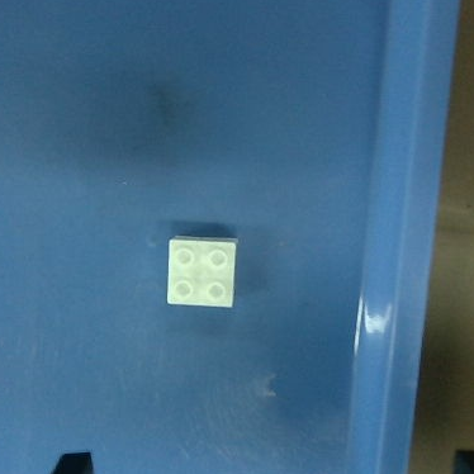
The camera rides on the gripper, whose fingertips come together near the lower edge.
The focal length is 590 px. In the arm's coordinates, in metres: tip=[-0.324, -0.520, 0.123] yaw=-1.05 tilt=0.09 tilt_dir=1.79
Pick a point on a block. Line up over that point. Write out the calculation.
Block: pixel (199, 261)
Spot straight below the gripper: (279, 334)
Offset right in the picture ~ -0.038 m
Offset up in the picture ~ 0.040 m
Picture right, in the arm's axes = (cos(yaw), sin(yaw)) = (cos(-1.05), sin(-1.05)) = (0.498, -0.867)
Picture up, in the arm's axes = (-sin(yaw), cos(yaw)) = (0.867, 0.498)
Move = offset right * picture right + offset up * picture up = -0.038 * (0.498, -0.867) + 0.040 * (0.867, 0.498) = (0.016, 0.053) m
New position = tip + move = (-0.324, -0.520) + (0.016, 0.053) = (-0.308, -0.467) m
Distance to move = sqrt(0.016**2 + 0.053**2) = 0.055 m
Lined up already (within 0.02 m)? 0.055 >= 0.02, so no
